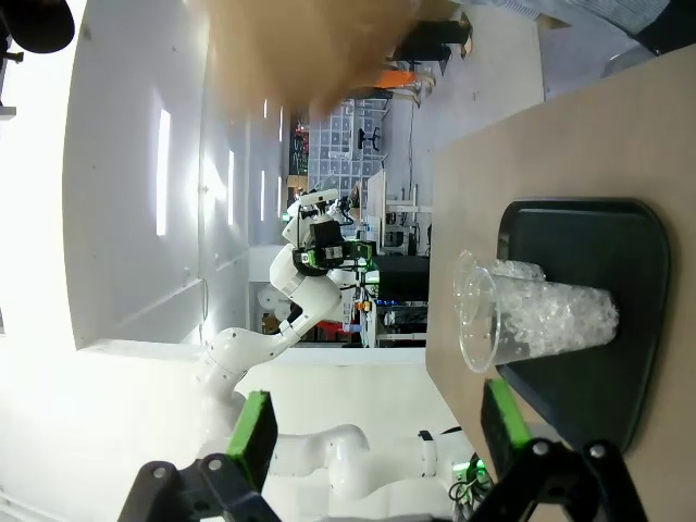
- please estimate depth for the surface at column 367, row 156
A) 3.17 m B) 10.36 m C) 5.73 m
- C
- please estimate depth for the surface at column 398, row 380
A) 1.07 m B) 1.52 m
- B
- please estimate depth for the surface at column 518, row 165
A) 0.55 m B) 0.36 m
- A
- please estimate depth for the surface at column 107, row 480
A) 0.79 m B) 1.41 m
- B
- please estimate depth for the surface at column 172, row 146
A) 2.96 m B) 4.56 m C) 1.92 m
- A
